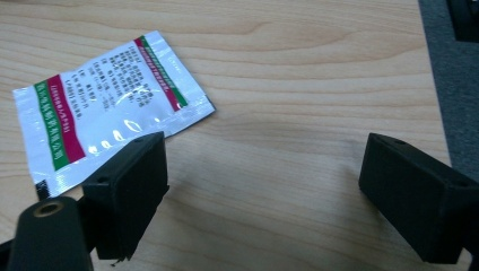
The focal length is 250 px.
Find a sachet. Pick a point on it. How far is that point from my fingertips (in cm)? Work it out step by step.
Where the fingertips would meet: pixel (258, 149), depth ~ 11.2 cm
Sachet: pixel (106, 102), depth ~ 12.0 cm
Ahead = object depth - fingertip depth = 12.0 - 11.2 = 0.8 cm
Right of the fingertips ~ -7.4 cm
Down from the fingertips ~ -2.3 cm
Total distance = sqrt(ahead**2 + right**2 + down**2) = sqrt(0.8**2 + (-7.4)**2 + (-2.3)**2) = 7.8 cm
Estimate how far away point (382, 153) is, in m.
0.079
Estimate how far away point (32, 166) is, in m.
0.109
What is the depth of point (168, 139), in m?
0.118
